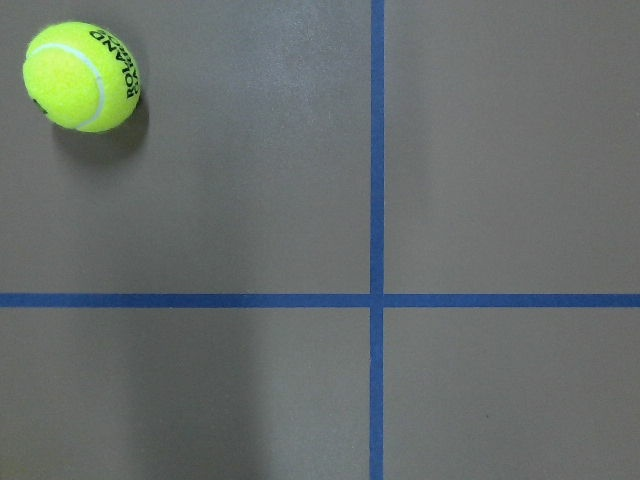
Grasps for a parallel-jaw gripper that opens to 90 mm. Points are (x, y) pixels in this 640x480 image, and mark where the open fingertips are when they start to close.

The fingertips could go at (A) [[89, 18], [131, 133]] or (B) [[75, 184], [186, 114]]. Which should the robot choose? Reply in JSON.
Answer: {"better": "A", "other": "misses"}

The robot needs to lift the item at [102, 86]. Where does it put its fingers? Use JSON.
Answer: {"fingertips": [[42, 133], [134, 33]]}

